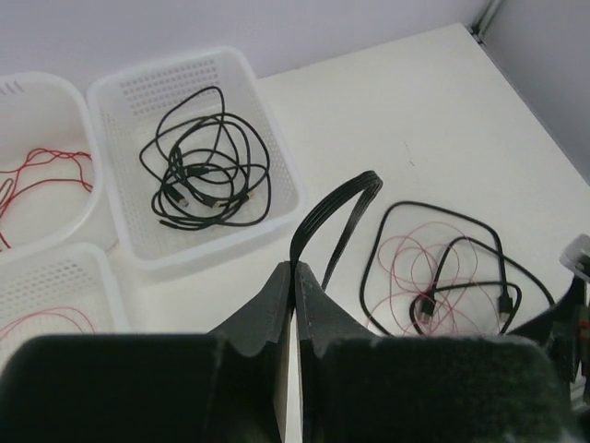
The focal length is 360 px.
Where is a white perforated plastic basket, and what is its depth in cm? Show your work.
Location: (130, 101)
Opposite edges: (164, 60), (225, 258)
Span in the image = √((225 − 164)² + (258 − 60)²) = 207 px
Physical span ≈ 34.2 cm
Depth = focal length × physical span ÷ span in the image = 360 × 34.2 ÷ 207 = 59.5 cm
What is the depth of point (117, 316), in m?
0.45
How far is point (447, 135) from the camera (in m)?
0.69
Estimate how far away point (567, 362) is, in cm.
31.7
